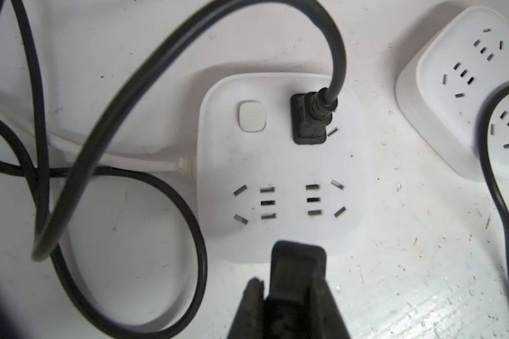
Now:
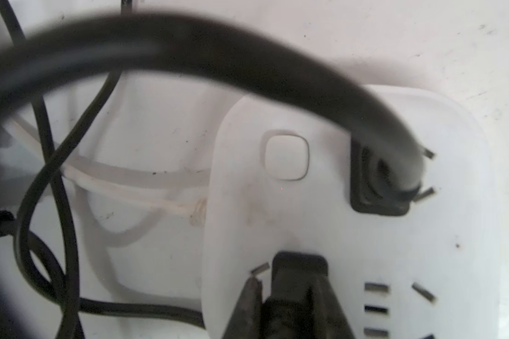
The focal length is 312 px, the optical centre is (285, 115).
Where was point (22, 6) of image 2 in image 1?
out of view
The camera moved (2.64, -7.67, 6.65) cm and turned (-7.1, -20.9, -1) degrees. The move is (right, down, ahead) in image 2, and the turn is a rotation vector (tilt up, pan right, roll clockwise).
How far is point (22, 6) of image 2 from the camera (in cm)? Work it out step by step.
Match in image 1: out of view, so can't triangulate
Estimated depth: about 18.1 cm
